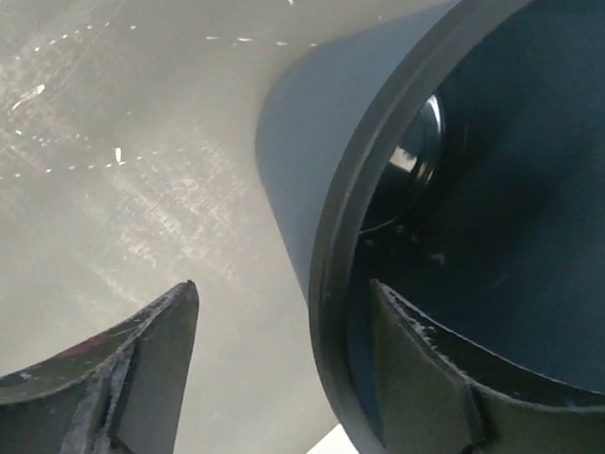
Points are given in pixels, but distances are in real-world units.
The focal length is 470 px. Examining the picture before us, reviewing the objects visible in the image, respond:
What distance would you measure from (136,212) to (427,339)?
29.5 cm

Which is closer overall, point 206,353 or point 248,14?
point 248,14

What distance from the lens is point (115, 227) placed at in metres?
0.347

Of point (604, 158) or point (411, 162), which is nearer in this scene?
point (604, 158)

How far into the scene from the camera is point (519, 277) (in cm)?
27.0

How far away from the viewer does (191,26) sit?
0.315m

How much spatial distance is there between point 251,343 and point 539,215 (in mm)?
254

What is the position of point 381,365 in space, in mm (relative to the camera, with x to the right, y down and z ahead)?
(21, 37, 124)

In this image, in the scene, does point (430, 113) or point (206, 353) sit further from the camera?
point (206, 353)

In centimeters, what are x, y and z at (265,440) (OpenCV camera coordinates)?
(-3.6, 20.9, 45.1)

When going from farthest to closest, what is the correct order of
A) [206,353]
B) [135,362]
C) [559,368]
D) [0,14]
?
[206,353] → [0,14] → [559,368] → [135,362]

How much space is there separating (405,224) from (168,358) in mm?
294

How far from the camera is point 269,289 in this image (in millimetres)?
397

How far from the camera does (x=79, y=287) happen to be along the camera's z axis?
356mm

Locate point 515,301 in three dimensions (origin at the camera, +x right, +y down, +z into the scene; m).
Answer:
(0.119, 0.042, 0.261)

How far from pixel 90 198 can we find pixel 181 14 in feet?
0.477

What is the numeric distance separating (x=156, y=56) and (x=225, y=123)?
0.065 metres

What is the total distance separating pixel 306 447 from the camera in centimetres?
46.8

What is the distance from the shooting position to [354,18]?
1.114 feet

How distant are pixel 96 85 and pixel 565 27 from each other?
28.0cm

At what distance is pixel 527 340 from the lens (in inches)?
9.47

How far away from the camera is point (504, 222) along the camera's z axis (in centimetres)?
29.7

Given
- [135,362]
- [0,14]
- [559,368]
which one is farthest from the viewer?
[0,14]
